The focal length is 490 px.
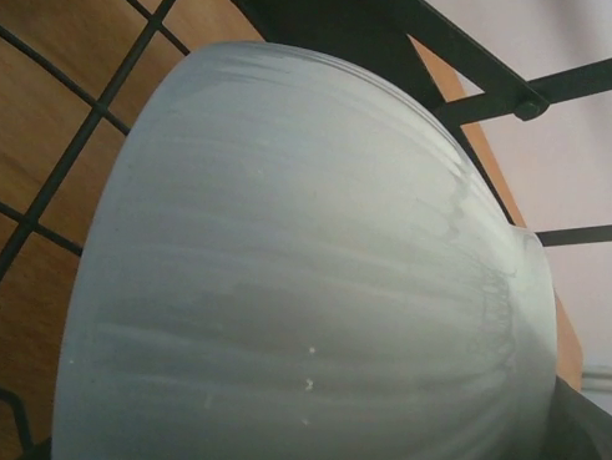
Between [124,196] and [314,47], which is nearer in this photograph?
[124,196]

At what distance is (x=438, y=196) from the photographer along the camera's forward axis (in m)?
0.08

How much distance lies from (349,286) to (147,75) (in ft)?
0.43

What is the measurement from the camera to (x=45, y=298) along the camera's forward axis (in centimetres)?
13.8

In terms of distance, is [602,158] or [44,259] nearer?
[44,259]

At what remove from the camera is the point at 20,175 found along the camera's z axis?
5.29 inches

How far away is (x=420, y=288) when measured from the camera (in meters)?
0.07

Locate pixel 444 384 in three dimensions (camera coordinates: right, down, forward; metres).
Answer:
(0.020, 0.022, 0.069)

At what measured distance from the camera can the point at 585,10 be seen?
0.31 meters

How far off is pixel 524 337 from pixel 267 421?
0.05 meters

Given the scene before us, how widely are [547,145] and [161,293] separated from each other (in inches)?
16.73

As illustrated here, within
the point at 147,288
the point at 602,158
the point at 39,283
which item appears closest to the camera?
the point at 147,288

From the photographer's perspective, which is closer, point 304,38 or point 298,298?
point 298,298

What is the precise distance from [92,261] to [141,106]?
112 millimetres

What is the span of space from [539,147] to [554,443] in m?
0.39

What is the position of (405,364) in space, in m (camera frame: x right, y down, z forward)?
(0.014, 0.019, 0.067)

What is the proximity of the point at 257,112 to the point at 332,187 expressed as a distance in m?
0.02

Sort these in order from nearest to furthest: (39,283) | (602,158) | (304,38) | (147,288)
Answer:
(147,288), (39,283), (304,38), (602,158)

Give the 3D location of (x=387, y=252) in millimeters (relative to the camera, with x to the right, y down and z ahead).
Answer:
(12, 3, 70)

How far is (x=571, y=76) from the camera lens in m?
0.15

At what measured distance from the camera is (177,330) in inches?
2.43

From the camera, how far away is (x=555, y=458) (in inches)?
3.01

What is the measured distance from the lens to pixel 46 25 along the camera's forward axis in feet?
0.46
